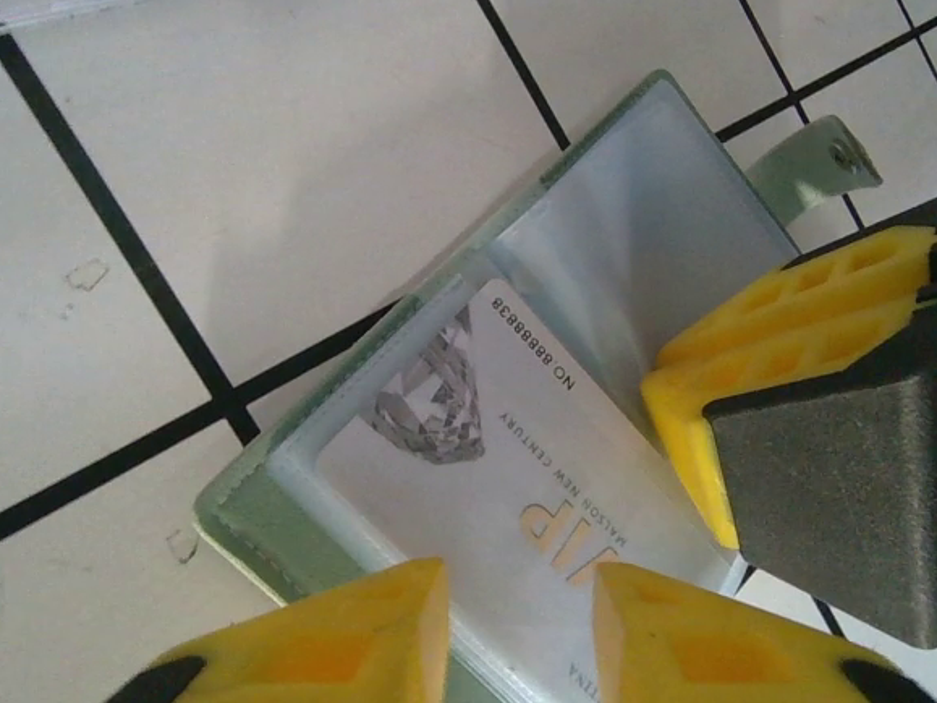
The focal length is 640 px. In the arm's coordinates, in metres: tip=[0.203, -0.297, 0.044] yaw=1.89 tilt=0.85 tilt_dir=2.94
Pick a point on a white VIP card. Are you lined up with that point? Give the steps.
White VIP card: at (513, 454)
Going straight down, the gripper lands at: (447, 579)
Error right in the image ≈ 0.013 m
Error up in the image ≈ 0.024 m
Image right, in the arm's axes = (cos(yaw), sin(yaw)) = (cos(1.89), sin(1.89)) = (-0.314, 0.949)
Image up, in the arm's axes = (-sin(yaw), cos(yaw)) = (-0.949, -0.314)
Move = error right × image right + error up × image up = 0.013 × (-0.314, 0.949) + 0.024 × (-0.949, -0.314) = (-0.027, 0.005) m
Target = tip + move = (0.203, -0.297) + (-0.027, 0.005) = (0.176, -0.292) m
Length of the move = √((-0.027)² + 0.005²) = 0.027 m
Lined up (within 0.02 m)? 0.027 ≥ 0.02, so no
